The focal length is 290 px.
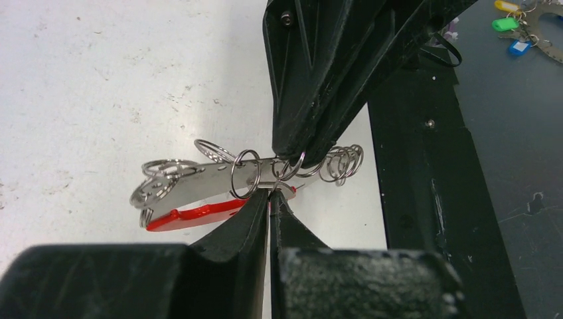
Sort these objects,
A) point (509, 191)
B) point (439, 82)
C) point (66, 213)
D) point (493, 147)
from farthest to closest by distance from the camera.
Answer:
point (439, 82), point (493, 147), point (509, 191), point (66, 213)

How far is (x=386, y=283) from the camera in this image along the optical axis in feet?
0.101

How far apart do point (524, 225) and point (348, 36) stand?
0.343m

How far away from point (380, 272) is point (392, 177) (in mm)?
301

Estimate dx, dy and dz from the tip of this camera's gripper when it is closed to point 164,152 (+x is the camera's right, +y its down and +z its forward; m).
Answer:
(-0.106, -0.027, 0.126)

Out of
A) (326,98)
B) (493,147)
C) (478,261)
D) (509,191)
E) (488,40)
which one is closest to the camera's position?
(326,98)

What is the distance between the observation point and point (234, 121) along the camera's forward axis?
11.93 inches

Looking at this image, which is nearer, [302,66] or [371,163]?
[302,66]

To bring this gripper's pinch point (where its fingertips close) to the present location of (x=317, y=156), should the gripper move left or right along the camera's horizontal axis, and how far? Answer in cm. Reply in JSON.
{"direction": "right", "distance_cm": 2.1}

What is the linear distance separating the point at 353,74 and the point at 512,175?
13.22 inches

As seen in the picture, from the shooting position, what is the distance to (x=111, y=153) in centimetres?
26.6

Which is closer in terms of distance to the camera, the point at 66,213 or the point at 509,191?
the point at 66,213

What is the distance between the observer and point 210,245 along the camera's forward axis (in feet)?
0.253

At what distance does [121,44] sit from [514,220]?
0.477 m

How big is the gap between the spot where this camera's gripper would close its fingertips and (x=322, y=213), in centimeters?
14.3

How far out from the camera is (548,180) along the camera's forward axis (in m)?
0.347

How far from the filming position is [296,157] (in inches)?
4.96

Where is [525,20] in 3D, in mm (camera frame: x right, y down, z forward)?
(405, -234, 469)

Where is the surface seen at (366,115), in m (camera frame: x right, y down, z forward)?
(0.102, -0.055, 0.338)

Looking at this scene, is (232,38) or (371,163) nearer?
(371,163)

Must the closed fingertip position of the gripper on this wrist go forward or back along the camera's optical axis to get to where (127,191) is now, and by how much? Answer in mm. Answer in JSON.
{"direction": "forward", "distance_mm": 106}

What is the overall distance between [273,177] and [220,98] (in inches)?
7.31

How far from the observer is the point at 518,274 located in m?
0.290

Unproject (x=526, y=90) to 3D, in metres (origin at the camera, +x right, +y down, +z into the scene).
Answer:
(0.355, -0.104, 0.408)

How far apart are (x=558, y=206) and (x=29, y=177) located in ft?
1.813

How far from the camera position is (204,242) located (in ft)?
0.267

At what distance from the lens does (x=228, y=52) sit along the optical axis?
13.32 inches
